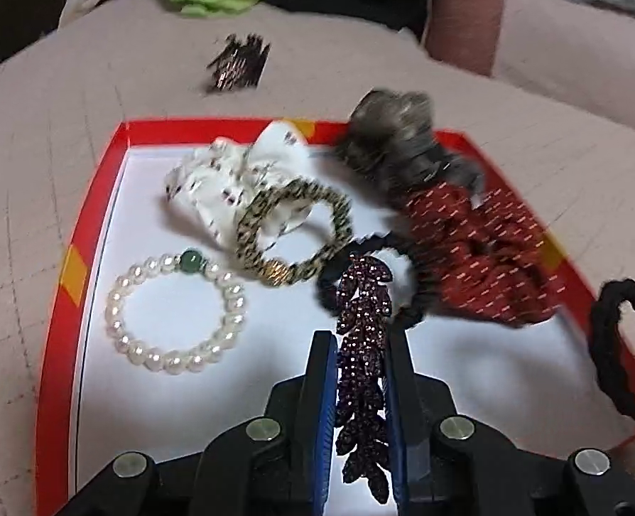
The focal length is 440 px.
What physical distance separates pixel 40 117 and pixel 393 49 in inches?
17.86

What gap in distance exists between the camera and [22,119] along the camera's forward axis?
1.048 ft

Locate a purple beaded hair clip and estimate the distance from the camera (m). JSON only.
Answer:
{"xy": [362, 367], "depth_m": 0.114}

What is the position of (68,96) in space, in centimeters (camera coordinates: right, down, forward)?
(-24.7, -15.1, 35.5)

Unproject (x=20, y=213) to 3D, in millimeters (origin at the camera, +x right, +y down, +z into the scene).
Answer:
(-194, -25, 236)

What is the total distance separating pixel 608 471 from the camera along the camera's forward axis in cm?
5.8

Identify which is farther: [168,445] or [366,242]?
[366,242]

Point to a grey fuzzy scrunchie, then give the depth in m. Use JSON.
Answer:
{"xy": [400, 133], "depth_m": 0.239}

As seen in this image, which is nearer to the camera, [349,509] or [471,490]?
[471,490]

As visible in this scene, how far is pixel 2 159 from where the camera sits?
274 mm

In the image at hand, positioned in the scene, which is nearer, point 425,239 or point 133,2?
point 425,239

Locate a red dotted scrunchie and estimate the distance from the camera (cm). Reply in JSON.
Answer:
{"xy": [478, 254], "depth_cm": 22.2}

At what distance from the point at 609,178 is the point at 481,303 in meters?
0.316

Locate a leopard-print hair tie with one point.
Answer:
(293, 232)

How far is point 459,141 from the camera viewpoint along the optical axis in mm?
330

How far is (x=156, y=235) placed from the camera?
234 millimetres

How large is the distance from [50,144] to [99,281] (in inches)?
6.62

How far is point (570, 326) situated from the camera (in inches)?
8.68

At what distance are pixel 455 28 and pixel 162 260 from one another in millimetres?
568

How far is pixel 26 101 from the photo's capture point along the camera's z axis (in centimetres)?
34.4

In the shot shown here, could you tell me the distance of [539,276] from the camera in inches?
8.10

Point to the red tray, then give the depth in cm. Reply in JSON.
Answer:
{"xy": [53, 360], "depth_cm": 15.0}

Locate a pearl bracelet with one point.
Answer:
(176, 310)
